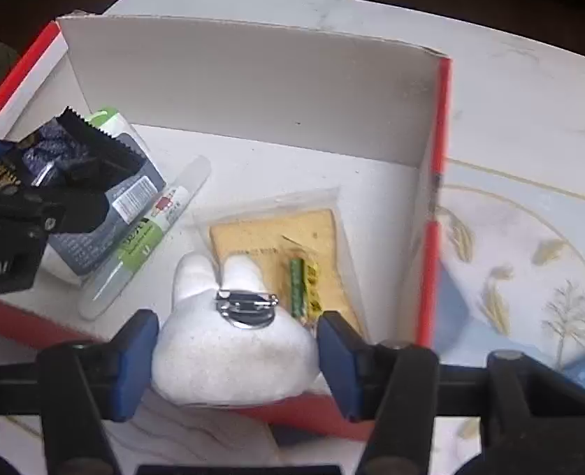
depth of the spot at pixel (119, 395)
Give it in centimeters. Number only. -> 9.5
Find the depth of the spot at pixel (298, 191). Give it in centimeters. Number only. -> 37.4
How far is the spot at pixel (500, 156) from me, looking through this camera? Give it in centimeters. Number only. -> 39.0
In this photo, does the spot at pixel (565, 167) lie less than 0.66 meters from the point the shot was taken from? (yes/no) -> Yes.
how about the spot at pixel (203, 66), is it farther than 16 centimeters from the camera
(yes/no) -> Yes.
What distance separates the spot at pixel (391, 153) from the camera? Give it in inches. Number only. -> 14.8
